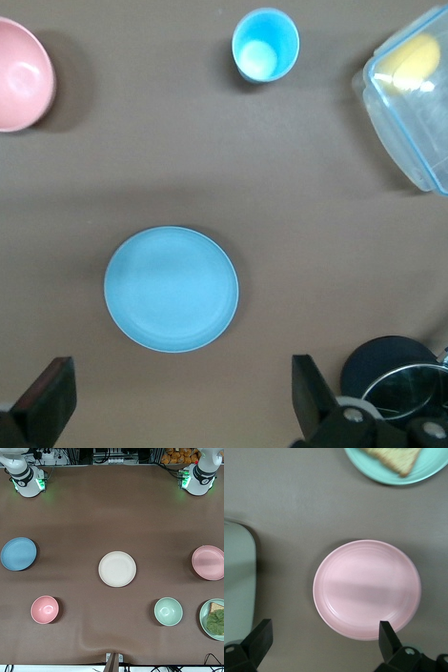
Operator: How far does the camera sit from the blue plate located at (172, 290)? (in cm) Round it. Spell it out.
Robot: Fifty-seven centimetres.
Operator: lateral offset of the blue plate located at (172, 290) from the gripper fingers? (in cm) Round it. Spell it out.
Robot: Left four centimetres.
